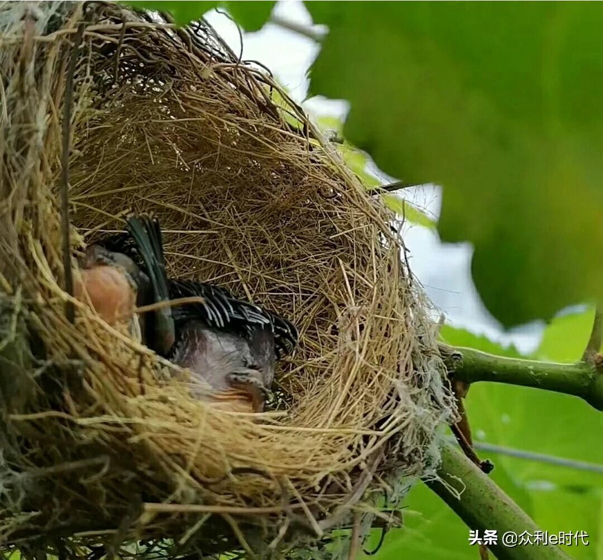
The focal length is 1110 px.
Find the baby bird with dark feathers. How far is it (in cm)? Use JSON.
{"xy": [189, 328], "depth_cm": 24.7}
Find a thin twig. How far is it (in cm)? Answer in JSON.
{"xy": [66, 173], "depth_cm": 18.0}
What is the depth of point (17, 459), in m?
0.19
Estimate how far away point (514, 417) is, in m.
0.30
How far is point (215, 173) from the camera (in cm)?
27.1
